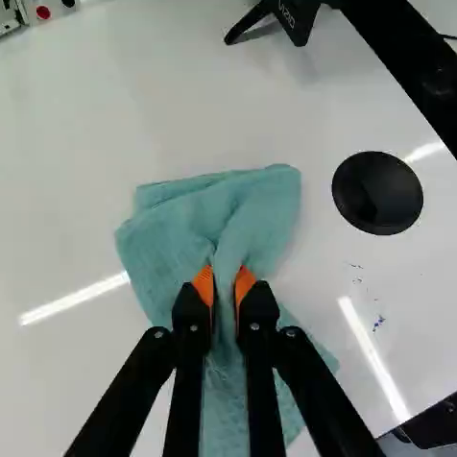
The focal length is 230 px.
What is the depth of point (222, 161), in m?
0.240
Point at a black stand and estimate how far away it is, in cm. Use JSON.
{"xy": [286, 15], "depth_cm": 21.3}
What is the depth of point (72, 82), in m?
0.267
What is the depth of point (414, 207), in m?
0.222
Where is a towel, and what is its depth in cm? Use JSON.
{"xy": [262, 213], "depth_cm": 19.6}
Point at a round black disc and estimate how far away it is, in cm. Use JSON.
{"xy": [378, 192], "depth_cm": 22.6}
